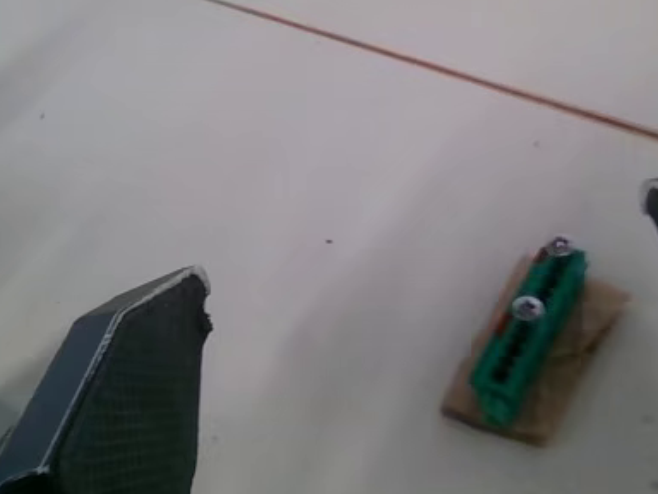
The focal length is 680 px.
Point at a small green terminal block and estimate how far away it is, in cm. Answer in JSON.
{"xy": [516, 352], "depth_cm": 14.4}
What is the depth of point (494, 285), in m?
0.171
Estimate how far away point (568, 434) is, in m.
0.140
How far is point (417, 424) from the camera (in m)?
0.148
